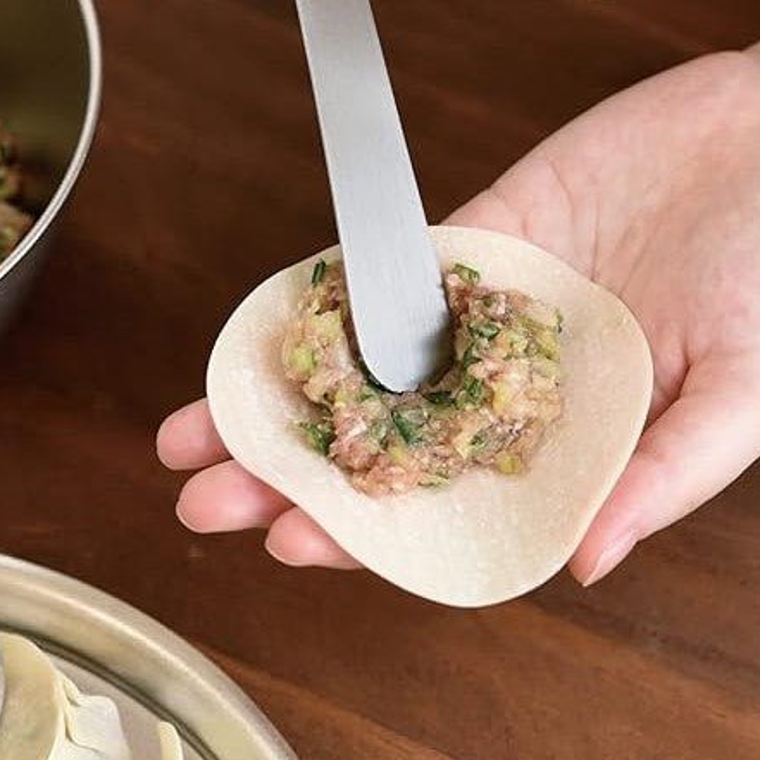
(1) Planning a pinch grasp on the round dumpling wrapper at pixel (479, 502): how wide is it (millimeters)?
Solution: around 88 millimeters
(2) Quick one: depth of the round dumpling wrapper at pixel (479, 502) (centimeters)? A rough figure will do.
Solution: around 47 centimeters
